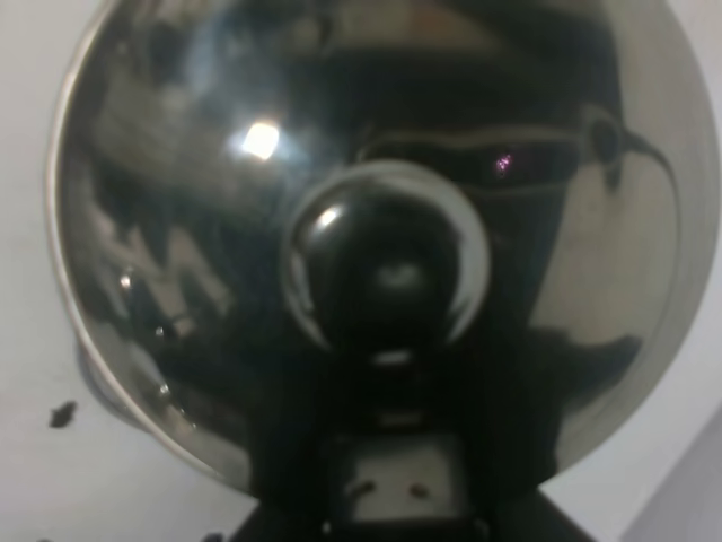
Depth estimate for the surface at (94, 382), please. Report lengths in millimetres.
About 241 mm from the camera.

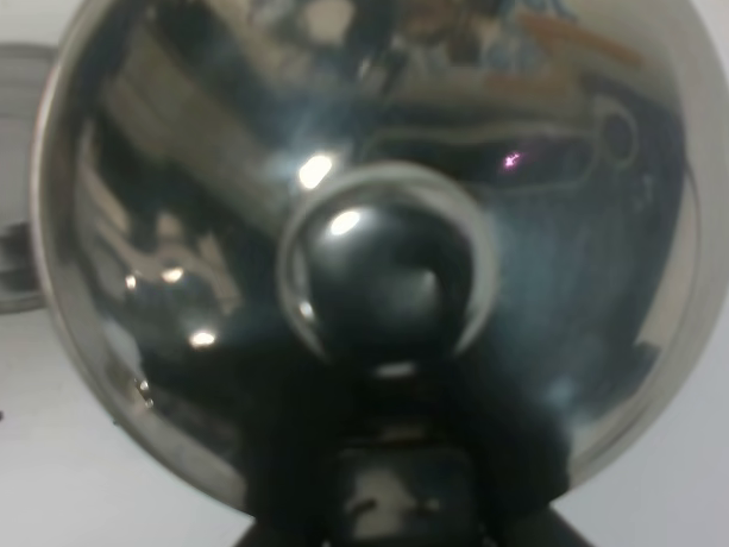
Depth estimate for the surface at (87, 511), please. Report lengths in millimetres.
About 377 mm from the camera.

